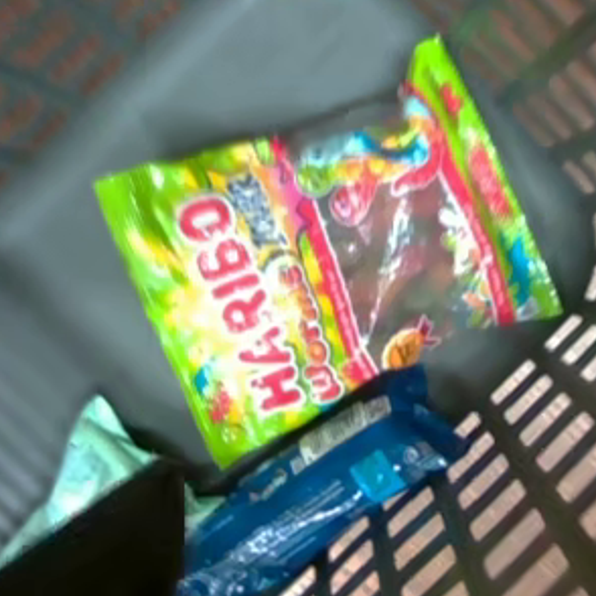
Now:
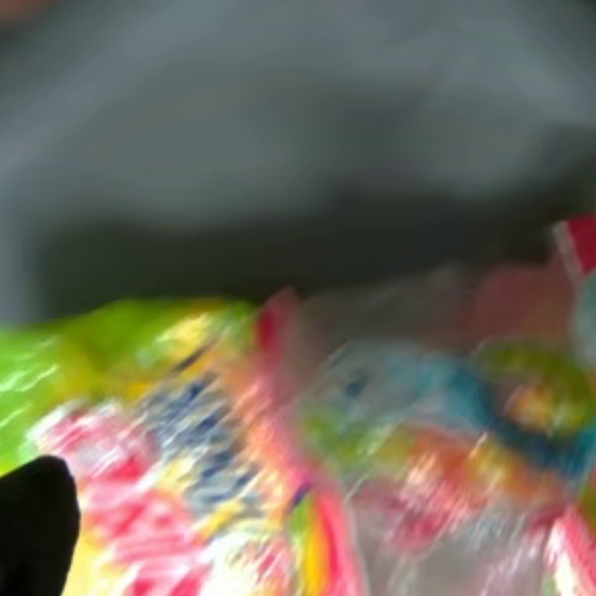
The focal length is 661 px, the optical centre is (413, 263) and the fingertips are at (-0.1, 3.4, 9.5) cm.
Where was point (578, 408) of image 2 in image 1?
[409, 136]
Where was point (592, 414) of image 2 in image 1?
[414, 136]
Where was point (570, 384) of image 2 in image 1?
[404, 129]
